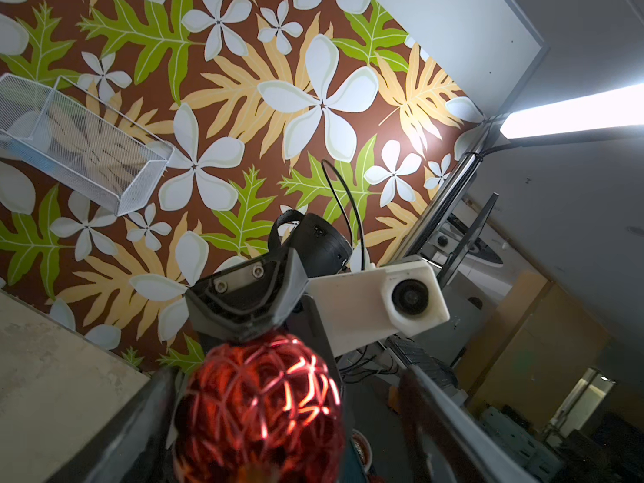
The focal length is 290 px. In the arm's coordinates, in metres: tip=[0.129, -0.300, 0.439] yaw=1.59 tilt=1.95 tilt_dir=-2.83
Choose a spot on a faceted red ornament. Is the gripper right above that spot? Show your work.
Faceted red ornament: pixel (257, 415)
Spot straight below the gripper: (289, 384)
Offset right in the image ≈ -0.006 m
Offset up in the image ≈ -0.013 m
Image right, in the arm's axes = (cos(yaw), sin(yaw)) = (cos(1.59), sin(1.59)) = (-0.019, 1.000)
Image up, in the arm's axes = (-sin(yaw), cos(yaw)) = (-1.000, -0.019)
Move = offset right × image right + offset up × image up = -0.006 × (-0.019, 1.000) + (-0.013) × (-1.000, -0.019) = (0.013, -0.006) m
Goal = tip + move = (0.129, -0.300) + (0.013, -0.006) = (0.142, -0.306) m
Length of the move = √(0.013² + (-0.006)²) = 0.014 m
Lined up (within 0.02 m)? 0.014 < 0.02, so yes
